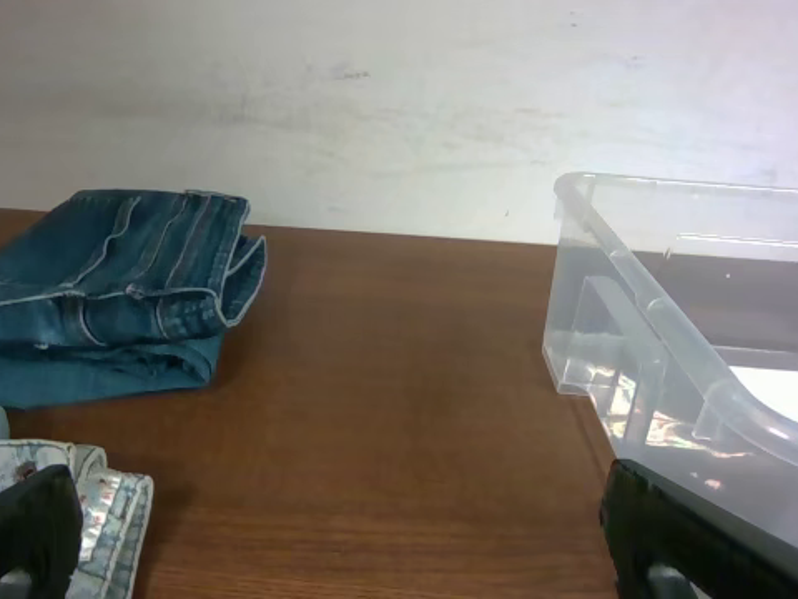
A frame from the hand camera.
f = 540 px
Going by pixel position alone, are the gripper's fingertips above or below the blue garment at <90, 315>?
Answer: In the frame, the gripper's fingertips are below the blue garment at <90, 315>.
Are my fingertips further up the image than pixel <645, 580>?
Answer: Yes.
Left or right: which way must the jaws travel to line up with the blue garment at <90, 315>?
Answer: It's left for the blue garment at <90, 315>.
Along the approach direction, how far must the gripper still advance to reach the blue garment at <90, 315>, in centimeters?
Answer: Approx. 23.6 cm.
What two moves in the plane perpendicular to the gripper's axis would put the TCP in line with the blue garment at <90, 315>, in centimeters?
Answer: Move the gripper 16.4 cm to the left and 8.9 cm down.
